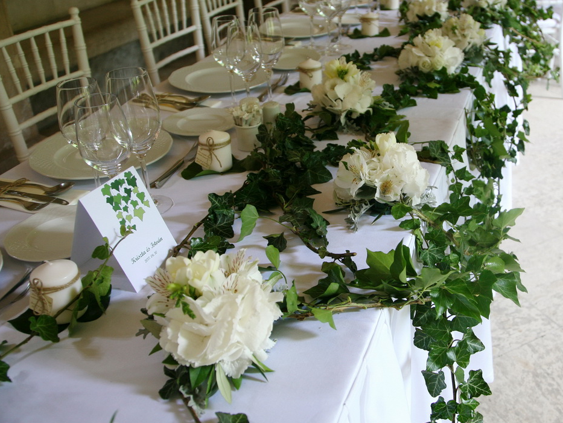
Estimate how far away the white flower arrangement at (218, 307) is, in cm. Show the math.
Edge pixels: (147, 312), (282, 312)
Physical size ≈ 16.0 cm
Size in the image = 282 − 147 = 135 px
Focal length ≈ 570 px
Distance from the camera = focal length × physical size ÷ size in the image = 570 × 16.0 ÷ 135 = 67.6 cm
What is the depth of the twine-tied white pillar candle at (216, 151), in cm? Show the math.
Edge pixels: (214, 130), (214, 171)
Physical size ≈ 8.9 cm
Size in the image = 171 − 130 = 41 px
Distance from the camera = focal length × physical size ÷ size in the image = 570 × 8.9 ÷ 41 = 123.7 cm
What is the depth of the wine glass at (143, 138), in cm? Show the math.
Edge pixels: (115, 69), (172, 206)
Physical size ≈ 28.1 cm
Size in the image = √((172 − 115)² + (206 − 69)²) = 148 px
Distance from the camera = focal length × physical size ÷ size in the image = 570 × 28.1 ÷ 148 = 108.2 cm
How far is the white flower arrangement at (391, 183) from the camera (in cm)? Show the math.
Edge pixels: (334, 200), (426, 170)
Physical size ≈ 16.7 cm
Size in the image = √((426 − 334)² + (200 − 170)²) = 97 px
Distance from the camera = focal length × physical size ÷ size in the image = 570 × 16.7 ÷ 97 = 98.1 cm
